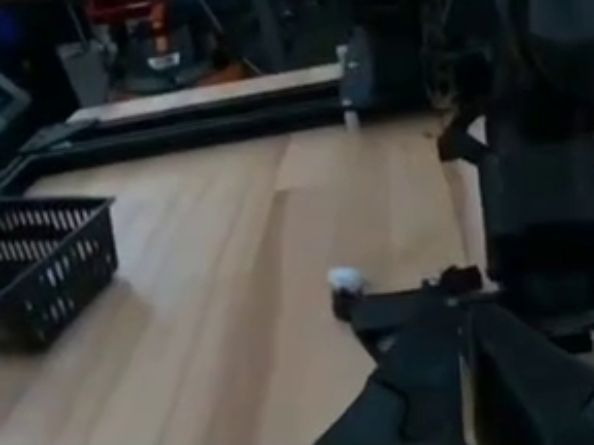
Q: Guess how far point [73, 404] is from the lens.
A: Roughly 387 millimeters.
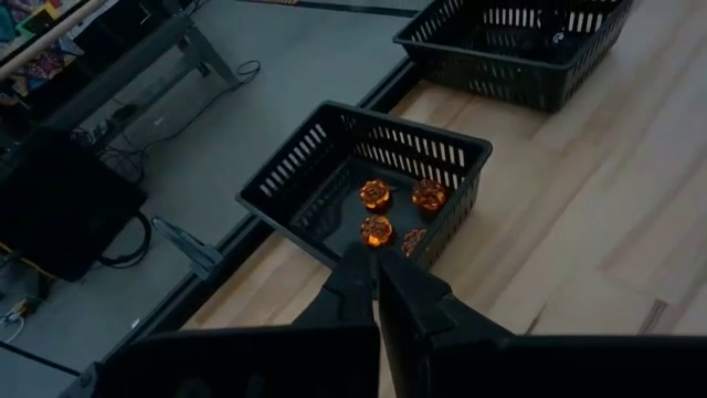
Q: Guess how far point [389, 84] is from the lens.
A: Roughly 337 millimeters.
